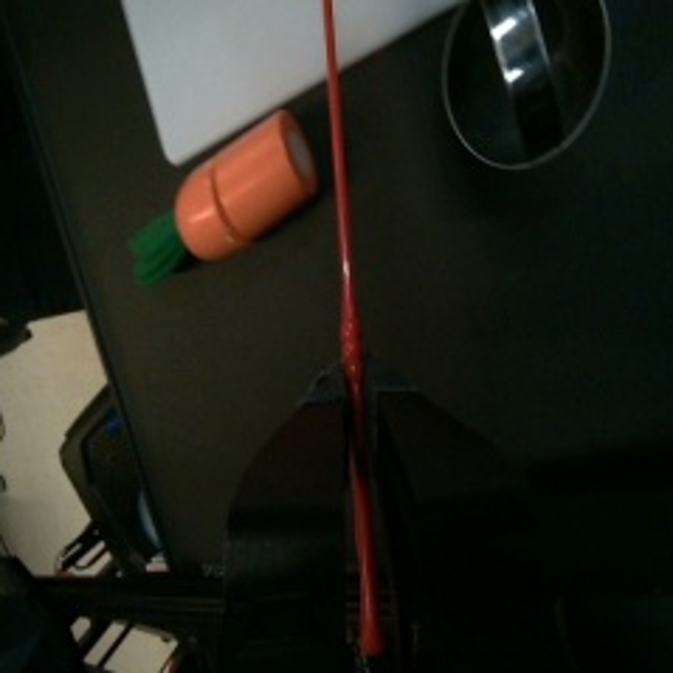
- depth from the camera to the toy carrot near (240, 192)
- About 201 millimetres.
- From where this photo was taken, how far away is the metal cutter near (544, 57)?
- About 161 millimetres.
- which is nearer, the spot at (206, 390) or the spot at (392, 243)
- The spot at (392, 243).
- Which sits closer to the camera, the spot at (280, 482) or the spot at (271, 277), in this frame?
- The spot at (280, 482).
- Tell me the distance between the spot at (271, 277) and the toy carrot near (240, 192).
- About 53 millimetres.
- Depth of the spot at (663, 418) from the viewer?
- About 190 millimetres.
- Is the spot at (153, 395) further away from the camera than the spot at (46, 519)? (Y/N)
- N.
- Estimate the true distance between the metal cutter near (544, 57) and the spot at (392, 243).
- About 87 millimetres.
